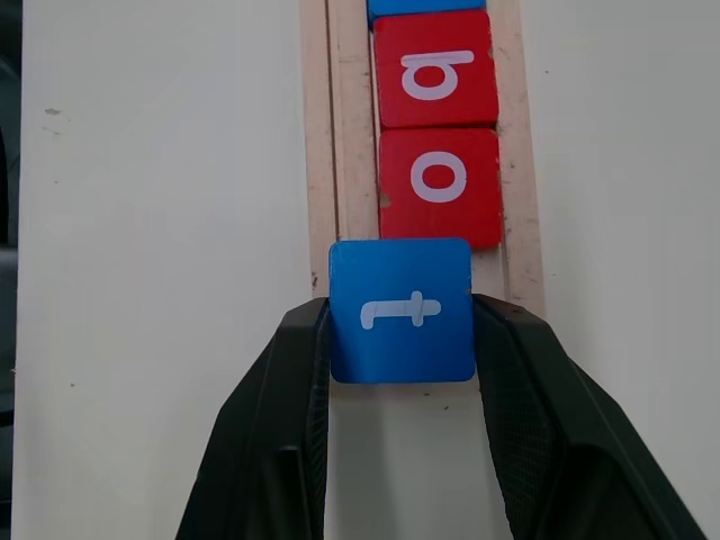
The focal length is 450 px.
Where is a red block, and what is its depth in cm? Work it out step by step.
Location: (433, 56)
Opposite edges: (377, 74), (493, 66)
Span in the image = sqrt((493 - 377)^2 + (74 - 66)^2) = 116 px
Actual span ≈ 2.9 cm
Distance = focal length * actual span / span in the image = 450 * 2.9 / 116 = 11.2 cm
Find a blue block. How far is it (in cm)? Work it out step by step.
Location: (401, 300)
Opposite edges: (400, 239), (403, 381)
Span in the image = sqrt((403 - 400)^2 + (381 - 239)^2) = 142 px
Actual span ≈ 3.0 cm
Distance = focal length * actual span / span in the image = 450 * 3.0 / 142 = 9.5 cm
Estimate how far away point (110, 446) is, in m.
0.14
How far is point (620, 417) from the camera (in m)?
0.06
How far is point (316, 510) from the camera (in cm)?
6.8
